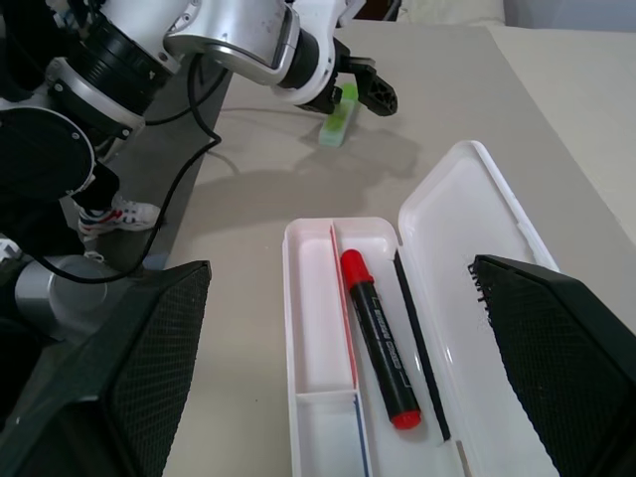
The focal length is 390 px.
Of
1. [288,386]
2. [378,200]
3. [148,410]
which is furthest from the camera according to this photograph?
[378,200]

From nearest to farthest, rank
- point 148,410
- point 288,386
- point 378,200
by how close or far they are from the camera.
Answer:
point 148,410 → point 288,386 → point 378,200

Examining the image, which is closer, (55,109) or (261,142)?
(55,109)

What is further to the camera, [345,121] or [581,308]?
[345,121]

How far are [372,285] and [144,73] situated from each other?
0.21 metres

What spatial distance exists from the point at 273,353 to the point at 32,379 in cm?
29.4

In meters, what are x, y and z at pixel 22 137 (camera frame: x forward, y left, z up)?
(0.237, 0.179, 0.062)

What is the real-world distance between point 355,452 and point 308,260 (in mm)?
138

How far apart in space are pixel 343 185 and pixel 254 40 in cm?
15.0

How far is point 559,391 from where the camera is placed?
0.227 feet

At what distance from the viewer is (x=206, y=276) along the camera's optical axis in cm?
10.0

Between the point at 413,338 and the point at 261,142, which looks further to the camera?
the point at 261,142

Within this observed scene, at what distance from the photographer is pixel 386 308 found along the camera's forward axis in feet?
0.91

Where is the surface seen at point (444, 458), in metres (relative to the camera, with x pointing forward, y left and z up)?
(0.217, -0.074, -0.124)

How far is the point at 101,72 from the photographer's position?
24.4cm

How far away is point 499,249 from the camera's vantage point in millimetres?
214

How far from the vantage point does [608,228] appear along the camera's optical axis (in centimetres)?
34.2

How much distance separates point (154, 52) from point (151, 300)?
23.5 cm

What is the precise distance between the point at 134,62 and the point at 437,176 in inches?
8.51

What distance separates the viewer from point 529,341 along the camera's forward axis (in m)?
0.08

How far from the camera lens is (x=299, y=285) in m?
0.29

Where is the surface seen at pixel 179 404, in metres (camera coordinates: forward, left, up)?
(0.078, 0.027, -0.034)

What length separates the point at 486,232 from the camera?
0.23 meters
